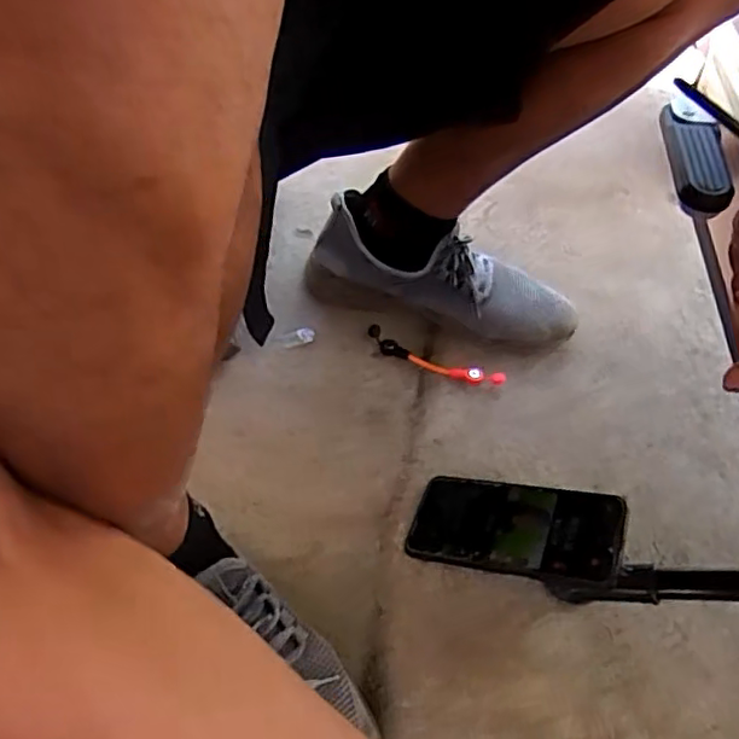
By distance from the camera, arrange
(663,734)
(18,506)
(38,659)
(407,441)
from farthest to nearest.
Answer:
(407,441), (663,734), (18,506), (38,659)

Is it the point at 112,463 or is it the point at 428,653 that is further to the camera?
the point at 428,653

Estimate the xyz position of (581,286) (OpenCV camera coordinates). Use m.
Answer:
(0.231, -0.090, 0.757)

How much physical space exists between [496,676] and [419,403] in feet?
0.808

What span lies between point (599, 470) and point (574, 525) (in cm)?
13.0

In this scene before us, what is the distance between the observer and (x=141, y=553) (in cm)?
28.1

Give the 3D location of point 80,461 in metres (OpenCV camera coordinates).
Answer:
(-0.096, 0.031, 0.231)

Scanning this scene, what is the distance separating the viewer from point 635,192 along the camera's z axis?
87.6cm

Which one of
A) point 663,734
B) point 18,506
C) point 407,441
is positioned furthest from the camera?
point 407,441

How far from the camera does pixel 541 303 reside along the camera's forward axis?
27.35 inches

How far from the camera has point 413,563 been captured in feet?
1.822

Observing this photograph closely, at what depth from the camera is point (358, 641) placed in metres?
0.524

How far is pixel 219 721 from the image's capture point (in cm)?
24.8

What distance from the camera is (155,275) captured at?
0.171 meters

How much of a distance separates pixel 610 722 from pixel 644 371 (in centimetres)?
33.8

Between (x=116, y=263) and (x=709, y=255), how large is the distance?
0.549 metres

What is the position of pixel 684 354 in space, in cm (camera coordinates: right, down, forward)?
(32.7, -1.6, 72.1)

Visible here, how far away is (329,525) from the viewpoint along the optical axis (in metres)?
0.579

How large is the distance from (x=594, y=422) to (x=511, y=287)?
0.505ft

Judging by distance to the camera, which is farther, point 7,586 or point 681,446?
point 681,446

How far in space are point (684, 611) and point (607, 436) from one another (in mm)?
167

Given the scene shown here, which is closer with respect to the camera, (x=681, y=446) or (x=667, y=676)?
(x=667, y=676)

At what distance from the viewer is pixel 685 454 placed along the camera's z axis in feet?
2.118
